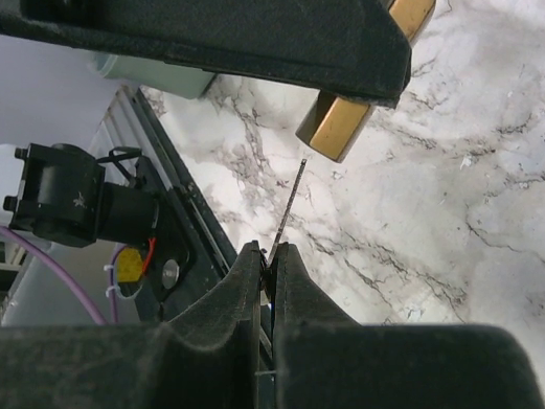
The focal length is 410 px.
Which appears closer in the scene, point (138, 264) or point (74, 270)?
point (138, 264)

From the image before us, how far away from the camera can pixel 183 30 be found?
0.289 feet

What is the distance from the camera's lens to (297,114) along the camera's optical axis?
0.352 meters

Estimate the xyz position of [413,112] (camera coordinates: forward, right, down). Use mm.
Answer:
(270, 95, -62)

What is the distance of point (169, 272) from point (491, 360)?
0.416m

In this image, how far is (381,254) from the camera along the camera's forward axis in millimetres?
264

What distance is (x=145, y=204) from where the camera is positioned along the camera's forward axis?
0.455m

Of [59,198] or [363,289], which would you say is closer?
[363,289]

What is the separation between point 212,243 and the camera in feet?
1.324

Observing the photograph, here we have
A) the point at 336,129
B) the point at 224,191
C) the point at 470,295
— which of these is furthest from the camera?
the point at 224,191

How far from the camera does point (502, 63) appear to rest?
0.233 m

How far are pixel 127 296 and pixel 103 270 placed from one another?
8.4cm

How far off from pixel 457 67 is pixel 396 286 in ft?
0.472

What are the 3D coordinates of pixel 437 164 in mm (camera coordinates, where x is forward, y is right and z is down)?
(249, 103, -25)

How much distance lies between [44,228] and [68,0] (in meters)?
0.349

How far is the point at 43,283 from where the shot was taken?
2.336ft

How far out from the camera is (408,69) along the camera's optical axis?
0.090m

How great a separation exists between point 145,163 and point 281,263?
0.441 m

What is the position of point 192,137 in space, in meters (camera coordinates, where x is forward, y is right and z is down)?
(0.470, -0.090, -0.076)

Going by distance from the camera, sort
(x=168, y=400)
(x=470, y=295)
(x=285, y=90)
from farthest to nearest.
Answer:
(x=285, y=90) → (x=470, y=295) → (x=168, y=400)

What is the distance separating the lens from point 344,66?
8.9 cm

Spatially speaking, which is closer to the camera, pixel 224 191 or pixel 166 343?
pixel 166 343

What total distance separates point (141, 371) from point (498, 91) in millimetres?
256
